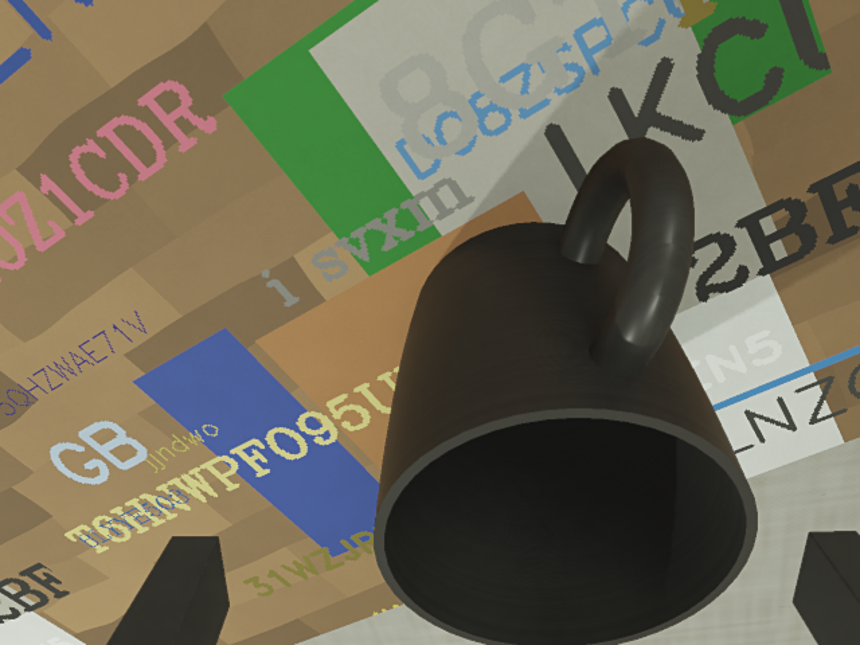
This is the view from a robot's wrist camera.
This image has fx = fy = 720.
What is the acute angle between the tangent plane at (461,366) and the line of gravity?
2 deg
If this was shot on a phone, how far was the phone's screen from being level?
36 deg
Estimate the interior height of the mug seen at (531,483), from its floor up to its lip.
3 in
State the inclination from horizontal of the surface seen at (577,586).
89 deg
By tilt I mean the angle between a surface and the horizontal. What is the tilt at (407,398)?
88 deg
